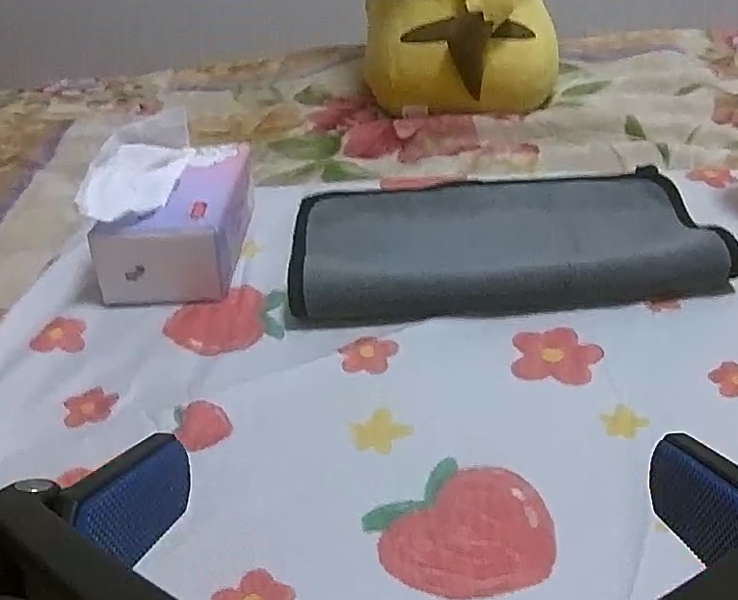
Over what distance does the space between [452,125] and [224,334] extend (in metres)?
0.429

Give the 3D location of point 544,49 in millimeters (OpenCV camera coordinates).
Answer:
(203, -293, 786)

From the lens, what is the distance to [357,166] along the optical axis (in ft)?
2.320

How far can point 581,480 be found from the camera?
1.038 ft

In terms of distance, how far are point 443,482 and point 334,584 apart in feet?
0.243

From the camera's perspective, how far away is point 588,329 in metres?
0.417

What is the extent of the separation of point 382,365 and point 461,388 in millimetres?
47

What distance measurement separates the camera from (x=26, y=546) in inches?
3.15

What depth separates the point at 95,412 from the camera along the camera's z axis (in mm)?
376

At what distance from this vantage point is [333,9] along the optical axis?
168.0 cm

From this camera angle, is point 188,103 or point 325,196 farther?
point 188,103

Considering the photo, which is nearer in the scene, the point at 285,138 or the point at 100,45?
the point at 285,138

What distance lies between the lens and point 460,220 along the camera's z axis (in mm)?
528

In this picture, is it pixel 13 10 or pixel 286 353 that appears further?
pixel 13 10

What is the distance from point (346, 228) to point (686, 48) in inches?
30.66

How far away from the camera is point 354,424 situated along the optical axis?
14.19 inches

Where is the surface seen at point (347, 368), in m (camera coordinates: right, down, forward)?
(-0.012, 0.038, 0.400)

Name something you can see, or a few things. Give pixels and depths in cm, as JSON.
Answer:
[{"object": "grey towel", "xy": [506, 249], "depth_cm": 47.8}, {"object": "white strawberry-print cloth", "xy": [515, 408], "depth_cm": 36.4}, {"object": "tissue box", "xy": [173, 225], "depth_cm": 44.5}]
